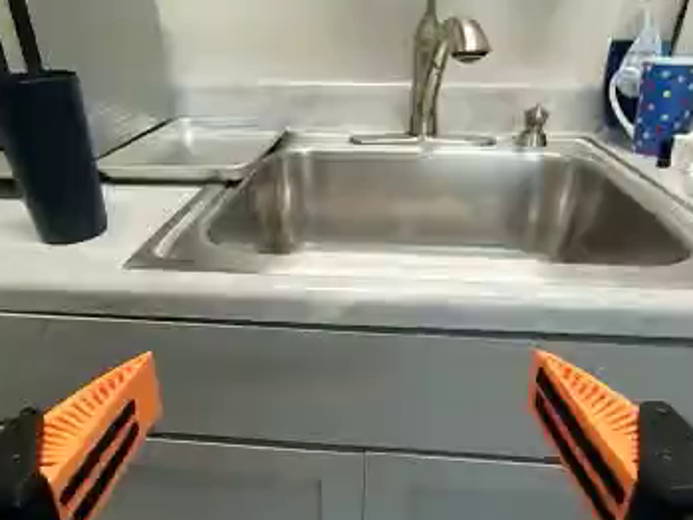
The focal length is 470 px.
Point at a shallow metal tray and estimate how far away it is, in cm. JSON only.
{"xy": [193, 145], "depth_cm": 76.6}
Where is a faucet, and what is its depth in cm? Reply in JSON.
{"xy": [433, 62], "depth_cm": 73.3}
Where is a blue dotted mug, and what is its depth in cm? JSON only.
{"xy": [670, 100], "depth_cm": 71.3}
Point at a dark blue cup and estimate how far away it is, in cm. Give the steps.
Position in the image: (46, 157)
Opposite edges: (25, 71), (65, 243)
Apparent size = sqrt((65 - 25)**2 + (243 - 71)**2) = 177 px
Actual size ~ 17.0 cm
Distance = focal length * actual size / apparent size = 470 * 17.0 / 177 = 45.1 cm
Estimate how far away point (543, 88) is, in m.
0.86
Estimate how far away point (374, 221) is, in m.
0.85
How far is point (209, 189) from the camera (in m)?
0.66
